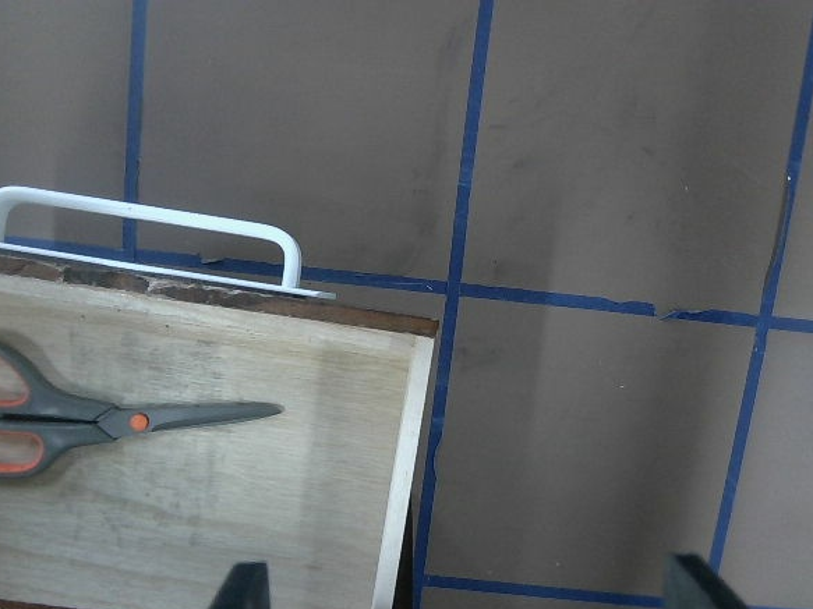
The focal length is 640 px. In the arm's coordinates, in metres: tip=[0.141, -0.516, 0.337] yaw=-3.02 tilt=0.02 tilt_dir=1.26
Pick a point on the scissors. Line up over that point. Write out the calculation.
Scissors: pixel (31, 421)
Going straight down, the gripper lands at: (434, 362)
Error right in the picture ≈ -0.226 m
Error up in the picture ≈ -0.009 m
Picture right, in the arm's axes = (cos(yaw), sin(yaw)) = (cos(-3.02), sin(-3.02)) = (-0.993, -0.121)
Picture up, in the arm's axes = (-sin(yaw), cos(yaw)) = (0.121, -0.993)
Move = error right * picture right + error up * picture up = -0.226 * (-0.993, -0.121) + (-0.009) * (0.121, -0.993) = (0.223, 0.036) m
Target = tip + move = (0.141, -0.516) + (0.223, 0.036) = (0.364, -0.480) m
Length of the move = sqrt(0.223^2 + 0.036^2) = 0.226 m
Lined up to begin with (within 0.02 m)? 0.226 >= 0.02, so no
